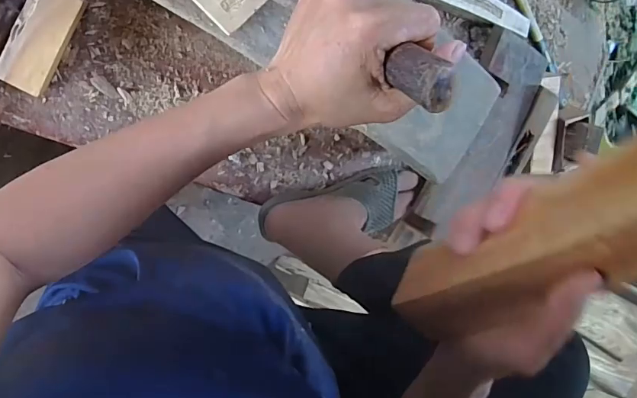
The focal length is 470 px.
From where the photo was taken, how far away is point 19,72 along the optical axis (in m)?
0.439

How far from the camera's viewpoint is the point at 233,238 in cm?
131.7

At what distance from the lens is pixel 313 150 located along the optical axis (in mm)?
642

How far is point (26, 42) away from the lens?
1.398 ft

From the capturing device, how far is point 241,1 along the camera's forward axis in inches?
15.21

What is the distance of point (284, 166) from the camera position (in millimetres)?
636

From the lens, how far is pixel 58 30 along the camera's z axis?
0.434 meters

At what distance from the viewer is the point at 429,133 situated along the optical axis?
0.524 m

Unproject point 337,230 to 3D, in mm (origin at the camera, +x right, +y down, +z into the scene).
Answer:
(24, 38, 575)

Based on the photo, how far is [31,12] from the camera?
41.7cm

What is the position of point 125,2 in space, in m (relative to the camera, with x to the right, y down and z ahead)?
(-0.218, -0.234, 0.484)
